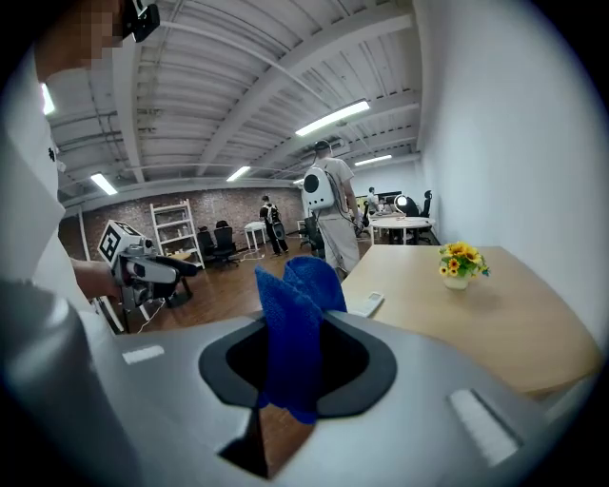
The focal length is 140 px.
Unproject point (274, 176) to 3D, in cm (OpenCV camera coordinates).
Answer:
(-111.1, -235.3, 507.6)

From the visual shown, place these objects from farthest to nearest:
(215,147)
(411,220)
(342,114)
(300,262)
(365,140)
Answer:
(365,140), (215,147), (411,220), (342,114), (300,262)

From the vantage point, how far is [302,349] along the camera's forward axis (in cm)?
7.9

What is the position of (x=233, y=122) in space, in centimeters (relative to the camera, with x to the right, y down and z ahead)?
(-103.4, -171.6, 163.3)

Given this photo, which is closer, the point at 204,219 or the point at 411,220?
the point at 411,220

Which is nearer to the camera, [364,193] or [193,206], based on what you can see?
[193,206]

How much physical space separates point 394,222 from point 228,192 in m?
4.704

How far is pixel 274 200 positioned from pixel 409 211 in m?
4.603

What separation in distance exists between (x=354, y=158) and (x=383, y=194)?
5.603 feet

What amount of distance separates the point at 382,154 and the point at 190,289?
6.612 metres

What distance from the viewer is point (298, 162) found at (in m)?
4.298

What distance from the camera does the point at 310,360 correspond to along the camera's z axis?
3.10 inches

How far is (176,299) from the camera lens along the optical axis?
1792 millimetres

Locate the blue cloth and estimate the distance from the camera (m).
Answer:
(294, 323), 0.079 m

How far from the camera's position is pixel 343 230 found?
1355 millimetres

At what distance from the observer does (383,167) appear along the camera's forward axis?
177.59 inches

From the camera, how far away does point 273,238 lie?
12.413ft

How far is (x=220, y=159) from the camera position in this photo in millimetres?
3120
